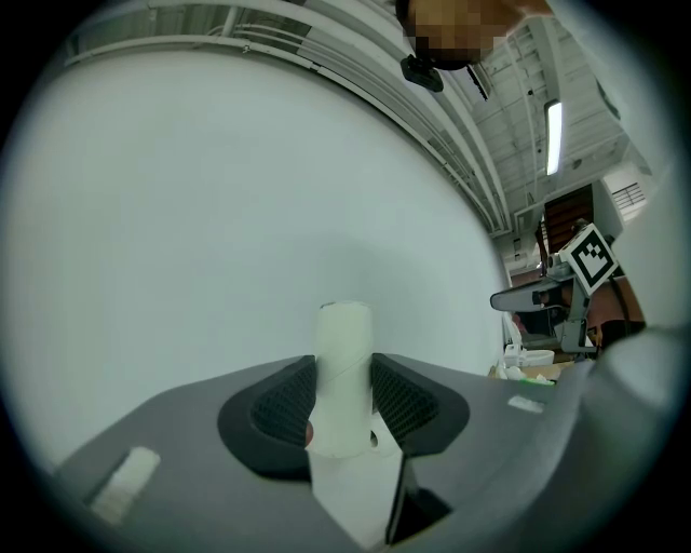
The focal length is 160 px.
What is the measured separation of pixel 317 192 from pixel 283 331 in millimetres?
336

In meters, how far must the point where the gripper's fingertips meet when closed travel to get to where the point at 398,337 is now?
0.358

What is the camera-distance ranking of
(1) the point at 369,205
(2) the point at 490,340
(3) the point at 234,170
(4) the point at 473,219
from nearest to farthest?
(3) the point at 234,170
(1) the point at 369,205
(2) the point at 490,340
(4) the point at 473,219

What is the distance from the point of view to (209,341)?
19.6 centimetres

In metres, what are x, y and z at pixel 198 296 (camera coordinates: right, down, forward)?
(-0.231, 0.031, 0.201)

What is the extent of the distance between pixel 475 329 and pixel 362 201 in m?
0.996

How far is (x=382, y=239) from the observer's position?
484 mm

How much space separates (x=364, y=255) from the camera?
0.422 m

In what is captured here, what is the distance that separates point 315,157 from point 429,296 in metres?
0.602

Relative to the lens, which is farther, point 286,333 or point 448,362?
point 448,362

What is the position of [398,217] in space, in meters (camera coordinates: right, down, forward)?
(0.200, -0.224, 0.579)

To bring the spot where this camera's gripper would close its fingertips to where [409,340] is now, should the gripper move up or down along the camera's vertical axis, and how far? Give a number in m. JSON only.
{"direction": "down", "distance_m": 0.135}

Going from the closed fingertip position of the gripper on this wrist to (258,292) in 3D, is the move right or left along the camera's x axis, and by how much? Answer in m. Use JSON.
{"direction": "left", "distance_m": 0.158}

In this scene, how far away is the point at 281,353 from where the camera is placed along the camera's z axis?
0.830ft

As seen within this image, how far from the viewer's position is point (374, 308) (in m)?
0.396

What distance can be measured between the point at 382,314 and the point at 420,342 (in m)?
0.191

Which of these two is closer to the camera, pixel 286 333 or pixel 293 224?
pixel 286 333

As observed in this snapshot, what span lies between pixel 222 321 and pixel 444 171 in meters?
2.032

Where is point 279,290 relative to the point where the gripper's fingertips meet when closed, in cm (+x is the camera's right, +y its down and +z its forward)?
(-12.9, -3.0, 17.0)

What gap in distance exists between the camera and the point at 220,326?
8.33 inches

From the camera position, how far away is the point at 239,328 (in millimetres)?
227

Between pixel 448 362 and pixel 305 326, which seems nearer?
pixel 305 326

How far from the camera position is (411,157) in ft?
2.954

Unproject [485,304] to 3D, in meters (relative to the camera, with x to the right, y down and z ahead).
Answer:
(1.131, 0.222, 1.077)

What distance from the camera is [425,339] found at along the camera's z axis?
48.9 centimetres

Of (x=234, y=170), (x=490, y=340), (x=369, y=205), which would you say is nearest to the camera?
(x=234, y=170)

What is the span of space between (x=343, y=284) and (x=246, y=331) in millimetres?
215
